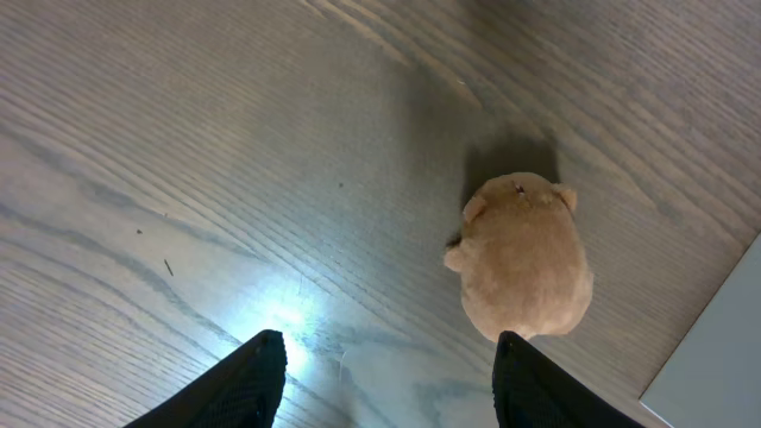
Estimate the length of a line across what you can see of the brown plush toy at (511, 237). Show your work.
True span ≈ 10.3 cm
Edges: (499, 177), (532, 336)
Apparent span = sqrt((532 - 499)^2 + (336 - 177)^2) = 162 px
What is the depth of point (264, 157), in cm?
29.2
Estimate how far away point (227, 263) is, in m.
0.295
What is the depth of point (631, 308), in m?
0.308
